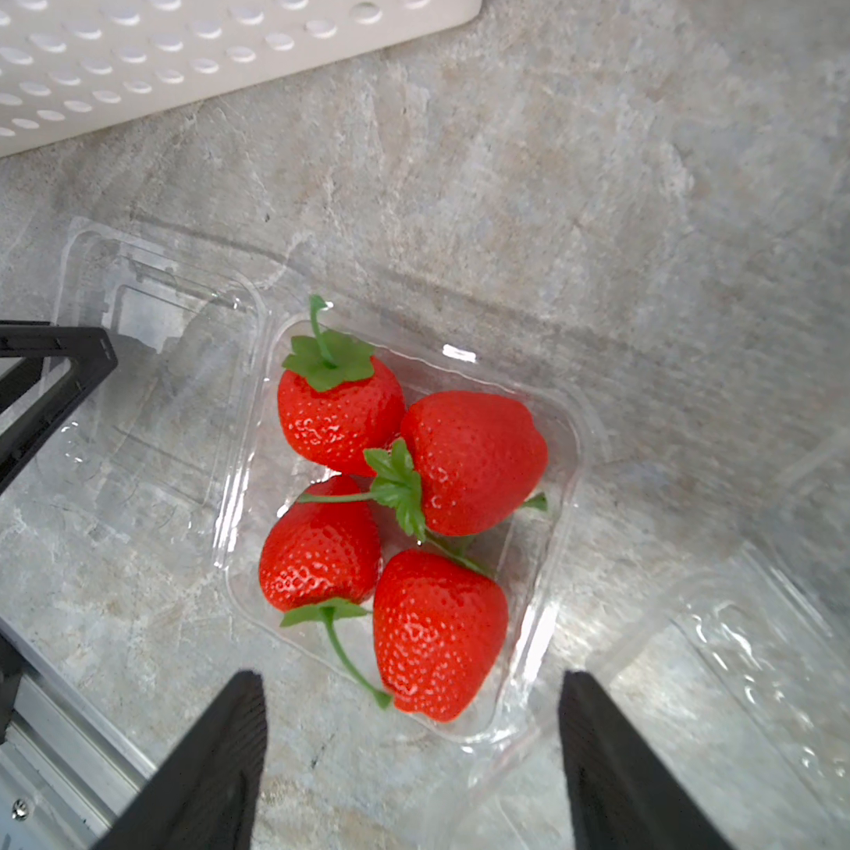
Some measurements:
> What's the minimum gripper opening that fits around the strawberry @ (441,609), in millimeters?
About 37 mm, judging by the image.
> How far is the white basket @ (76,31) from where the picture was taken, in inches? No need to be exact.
6 in.
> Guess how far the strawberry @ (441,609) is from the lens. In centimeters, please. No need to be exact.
Depth: 14 cm.
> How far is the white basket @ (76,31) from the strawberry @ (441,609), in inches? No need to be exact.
Just about 7 in.
